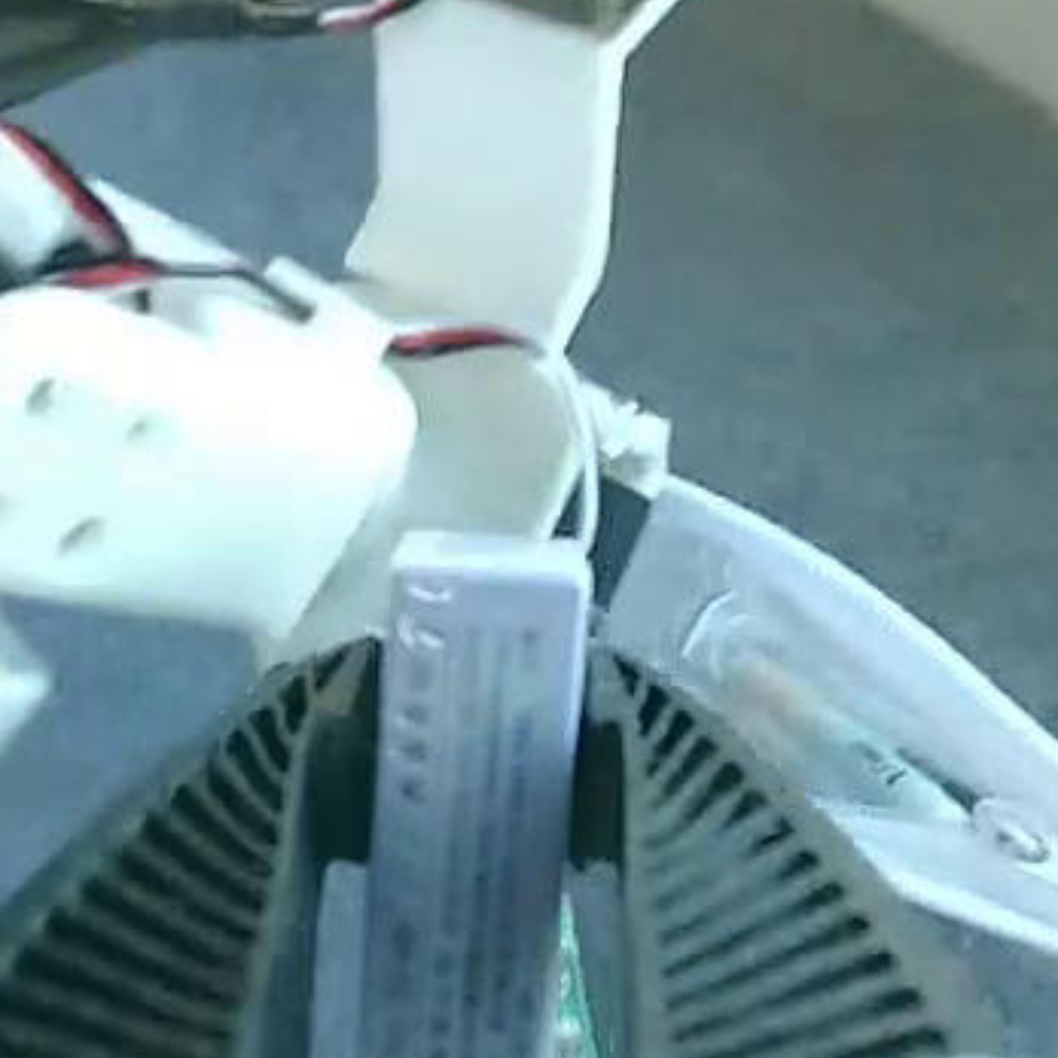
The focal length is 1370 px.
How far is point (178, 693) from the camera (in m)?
0.422
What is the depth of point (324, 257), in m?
0.549
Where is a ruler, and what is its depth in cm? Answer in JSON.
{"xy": [452, 971], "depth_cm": 11.6}
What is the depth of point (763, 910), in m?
0.092
